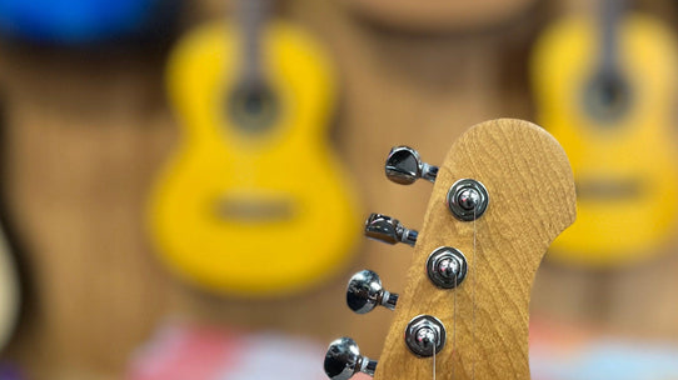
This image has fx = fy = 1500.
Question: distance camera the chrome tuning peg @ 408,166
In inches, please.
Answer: Approximately 18.4 inches.

